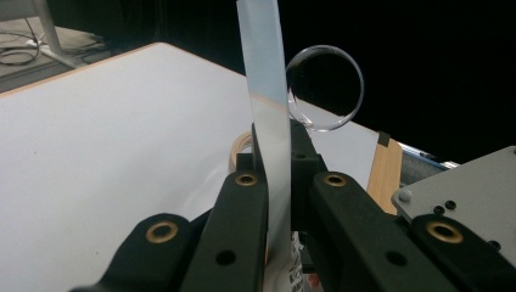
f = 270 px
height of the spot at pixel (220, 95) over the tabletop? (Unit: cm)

0.0 centimeters

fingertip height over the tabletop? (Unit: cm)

19.1 centimeters

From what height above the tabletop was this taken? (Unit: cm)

25.6 centimeters

